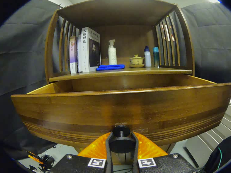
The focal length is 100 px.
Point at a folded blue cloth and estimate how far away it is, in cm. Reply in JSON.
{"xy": [110, 67], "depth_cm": 48.1}
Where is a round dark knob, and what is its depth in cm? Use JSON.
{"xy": [121, 142], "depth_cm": 10.8}
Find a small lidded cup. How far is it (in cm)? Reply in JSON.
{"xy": [136, 61], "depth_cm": 49.9}
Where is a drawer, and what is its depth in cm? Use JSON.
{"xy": [122, 106], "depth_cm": 13.3}
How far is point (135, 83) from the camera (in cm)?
42.9
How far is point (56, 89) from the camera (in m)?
0.305
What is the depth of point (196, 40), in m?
0.773
